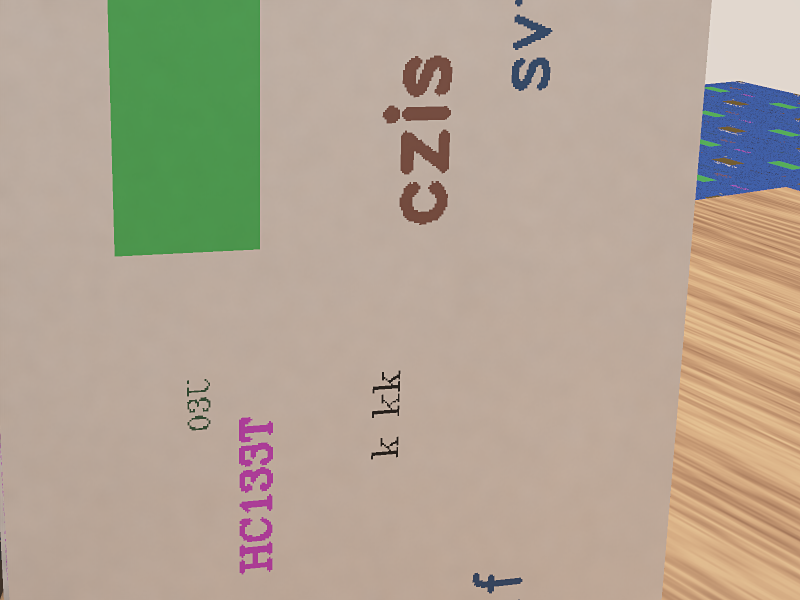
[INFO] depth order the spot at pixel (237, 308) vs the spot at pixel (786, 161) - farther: the spot at pixel (786, 161)
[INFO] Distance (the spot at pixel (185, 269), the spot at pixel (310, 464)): 5.1 centimetres
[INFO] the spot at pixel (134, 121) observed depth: 30.6 centimetres
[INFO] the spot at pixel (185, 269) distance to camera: 31.7 centimetres
